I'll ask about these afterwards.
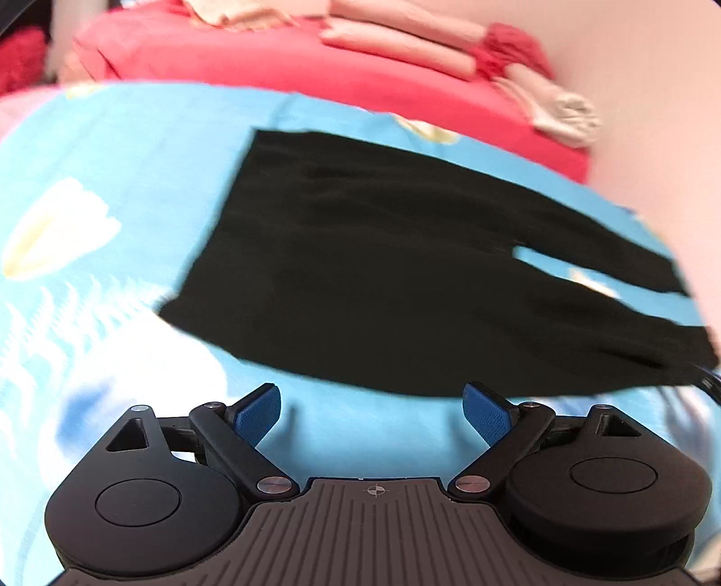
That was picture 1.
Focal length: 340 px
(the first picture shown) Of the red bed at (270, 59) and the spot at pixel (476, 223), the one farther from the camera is the red bed at (270, 59).
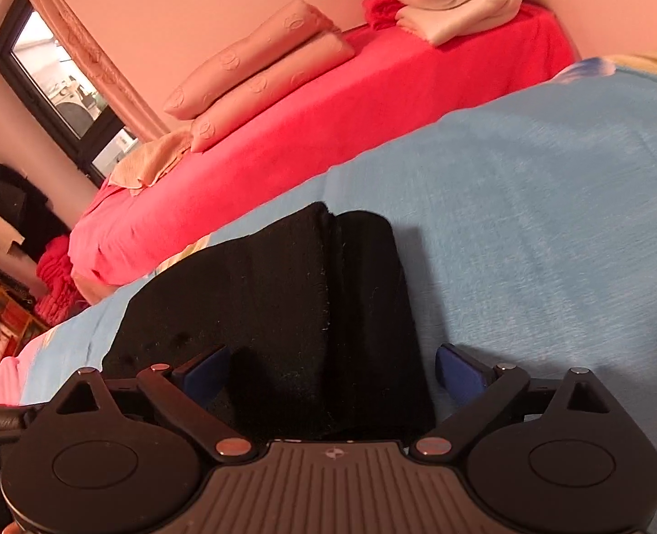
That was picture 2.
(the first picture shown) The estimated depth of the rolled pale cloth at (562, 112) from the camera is 775 mm.
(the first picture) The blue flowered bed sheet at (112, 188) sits 241 mm from the camera.
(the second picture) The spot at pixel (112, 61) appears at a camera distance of 1137 mm.
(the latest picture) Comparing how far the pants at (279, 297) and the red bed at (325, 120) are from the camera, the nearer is the pants.
